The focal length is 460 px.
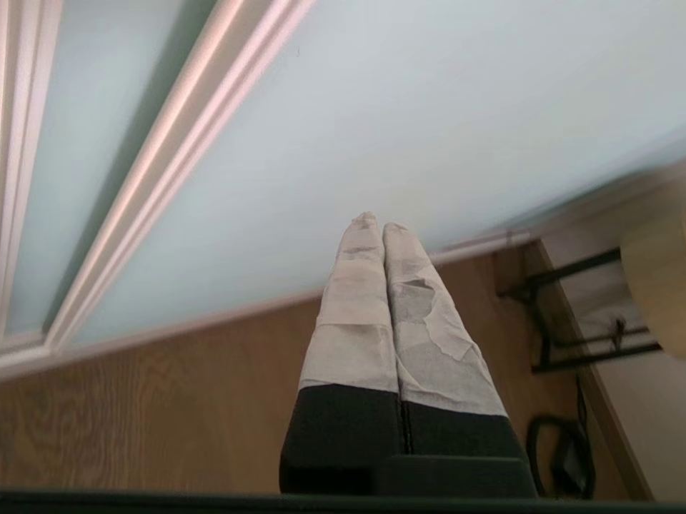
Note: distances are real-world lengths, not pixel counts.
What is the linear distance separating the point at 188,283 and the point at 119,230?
264mm

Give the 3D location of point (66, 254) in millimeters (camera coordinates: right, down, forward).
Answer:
(-304, -3, 497)

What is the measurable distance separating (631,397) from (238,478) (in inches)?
63.48

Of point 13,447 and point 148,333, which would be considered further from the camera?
point 148,333

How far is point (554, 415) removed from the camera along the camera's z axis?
1770 millimetres

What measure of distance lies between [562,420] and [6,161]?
1970mm

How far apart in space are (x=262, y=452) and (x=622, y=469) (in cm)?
167.9

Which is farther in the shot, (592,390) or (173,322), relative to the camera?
(592,390)

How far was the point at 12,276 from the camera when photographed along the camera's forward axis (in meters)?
0.500

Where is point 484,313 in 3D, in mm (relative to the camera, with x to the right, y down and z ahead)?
(523, 209, 1713)

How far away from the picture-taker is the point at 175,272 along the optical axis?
0.610m

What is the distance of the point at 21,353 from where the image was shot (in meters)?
0.717

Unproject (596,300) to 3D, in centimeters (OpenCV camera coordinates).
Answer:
(94.5, 16.2, 171.7)

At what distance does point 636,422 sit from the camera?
1.807m

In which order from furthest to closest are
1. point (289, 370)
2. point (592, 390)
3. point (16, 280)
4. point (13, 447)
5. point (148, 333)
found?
point (592, 390) > point (289, 370) > point (148, 333) > point (13, 447) > point (16, 280)

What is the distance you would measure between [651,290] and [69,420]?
1.388m

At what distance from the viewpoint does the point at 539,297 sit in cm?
192.2

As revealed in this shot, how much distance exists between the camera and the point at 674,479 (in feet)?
5.646

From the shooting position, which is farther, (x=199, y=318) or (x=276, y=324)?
(x=276, y=324)

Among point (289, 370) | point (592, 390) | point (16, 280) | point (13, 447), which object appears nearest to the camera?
point (16, 280)

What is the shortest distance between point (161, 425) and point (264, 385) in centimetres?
24.7

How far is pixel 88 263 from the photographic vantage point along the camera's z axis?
49.4 centimetres

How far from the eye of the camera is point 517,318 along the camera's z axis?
6.039 ft
